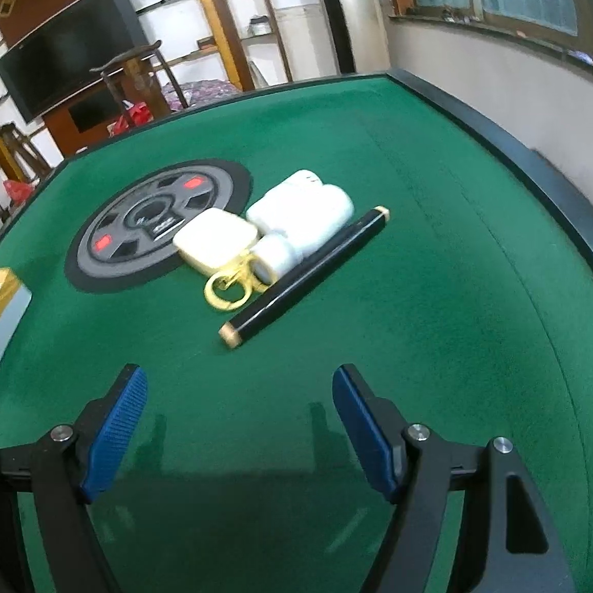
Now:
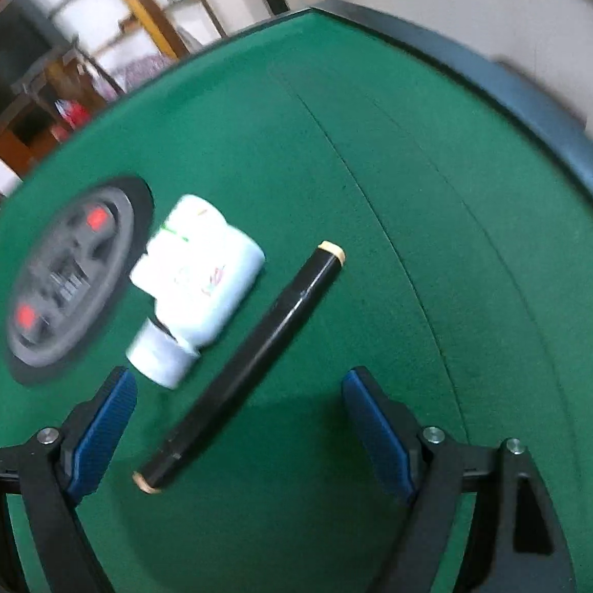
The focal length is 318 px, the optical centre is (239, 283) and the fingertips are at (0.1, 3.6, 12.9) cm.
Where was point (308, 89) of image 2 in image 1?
[381, 133]
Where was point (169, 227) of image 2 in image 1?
[290, 182]
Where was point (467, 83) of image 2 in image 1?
[506, 161]
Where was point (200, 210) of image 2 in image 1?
[311, 180]
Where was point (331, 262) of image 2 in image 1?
[379, 217]
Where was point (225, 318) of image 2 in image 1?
[327, 239]
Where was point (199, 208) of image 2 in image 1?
[310, 178]
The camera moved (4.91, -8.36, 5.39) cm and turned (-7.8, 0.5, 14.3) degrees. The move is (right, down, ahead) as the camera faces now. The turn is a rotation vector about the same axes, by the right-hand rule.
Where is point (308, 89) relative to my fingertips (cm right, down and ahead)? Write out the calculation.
Match in image 1: (381, 133)
Lens distortion: too large to triangulate
Depth ~ 24.1 cm
Right of the camera ~ 6.1 cm
Down from the camera ~ -17.4 cm
From the fingertips = (right, down, depth) - fingertips = (6.1, -17.4, 24.1) - (0.1, 3.6, 12.9) = (6.0, -21.0, 11.2) cm
Between the fingers? no
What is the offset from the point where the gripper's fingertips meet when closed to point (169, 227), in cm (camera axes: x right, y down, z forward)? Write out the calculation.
Match in image 1: (290, 182)
Lens distortion: small
Without the rotation = (290, 182) rotated by (7.8, -0.5, -14.3) degrees = (256, 123)
Parallax in y = 123 - 227 = -104 px
Pixels from centre = 123 - 283 = -160 px
Depth = (focal length * move down - pixels from centre * move ahead) / parallax = (318 * (-8.36) - (-160) * 5.39) / (-104) = (-2658.48 - (-862.4)) / (-104) = -1796.08 / (-104) = 17.3 cm
Right of the camera ~ -4.0 cm
Down from the camera ~ -3.2 cm
From the fingertips = (right, down, depth) - fingertips = (-4.0, -3.2, 17.3) - (0.1, 3.6, 12.9) = (-4.1, -6.8, 4.4) cm
Between the fingers? no
